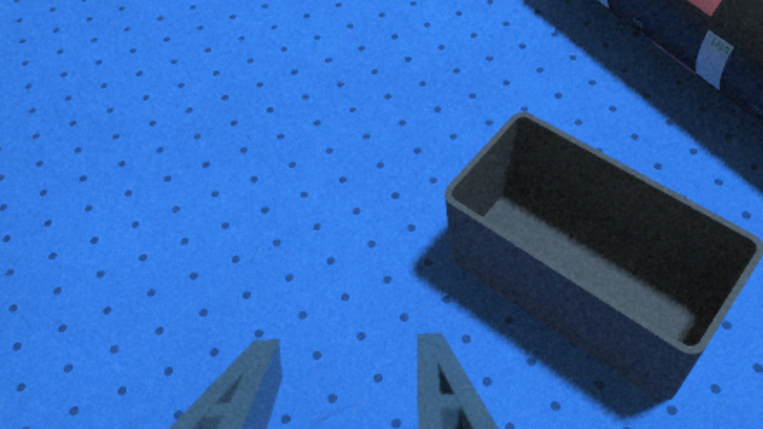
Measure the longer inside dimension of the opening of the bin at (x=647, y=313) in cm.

7.4

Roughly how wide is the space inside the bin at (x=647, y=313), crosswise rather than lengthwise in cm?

3.6

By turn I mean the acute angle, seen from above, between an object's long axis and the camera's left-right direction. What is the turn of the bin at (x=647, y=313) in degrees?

41

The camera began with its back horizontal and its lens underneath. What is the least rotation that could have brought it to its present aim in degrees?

32

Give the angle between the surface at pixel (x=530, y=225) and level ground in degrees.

0

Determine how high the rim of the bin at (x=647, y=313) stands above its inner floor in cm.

3.4

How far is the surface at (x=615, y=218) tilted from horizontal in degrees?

90

